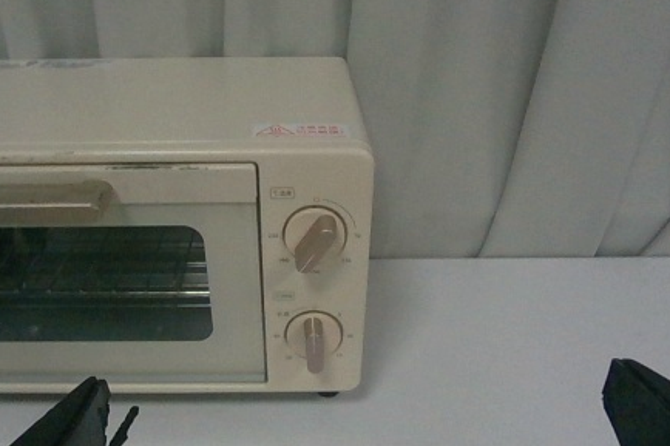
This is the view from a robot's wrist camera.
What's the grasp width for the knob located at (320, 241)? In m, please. Just about 0.035 m.
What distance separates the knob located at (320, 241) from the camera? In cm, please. The knob located at (320, 241) sits about 34.7 cm away.
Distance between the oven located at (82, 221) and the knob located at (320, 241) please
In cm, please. approx 12.8 cm
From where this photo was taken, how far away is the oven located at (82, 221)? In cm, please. Its depth is about 31.7 cm.
